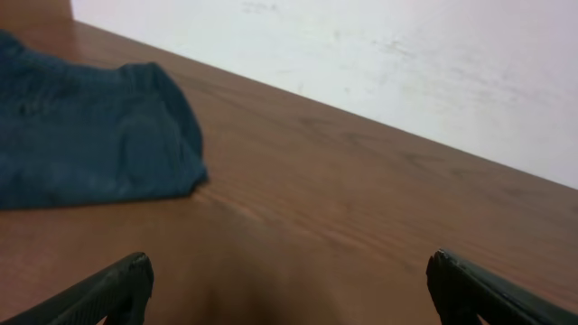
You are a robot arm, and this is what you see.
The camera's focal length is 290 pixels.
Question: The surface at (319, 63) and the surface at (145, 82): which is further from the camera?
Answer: the surface at (319, 63)

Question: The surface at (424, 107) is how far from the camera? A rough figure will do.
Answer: 56 centimetres

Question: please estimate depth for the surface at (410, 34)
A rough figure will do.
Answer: 49 centimetres

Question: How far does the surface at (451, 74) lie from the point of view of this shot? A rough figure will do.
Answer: 52 centimetres

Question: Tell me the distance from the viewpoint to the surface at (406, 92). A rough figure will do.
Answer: 55 centimetres

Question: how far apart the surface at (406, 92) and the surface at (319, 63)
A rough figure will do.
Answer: 17 centimetres

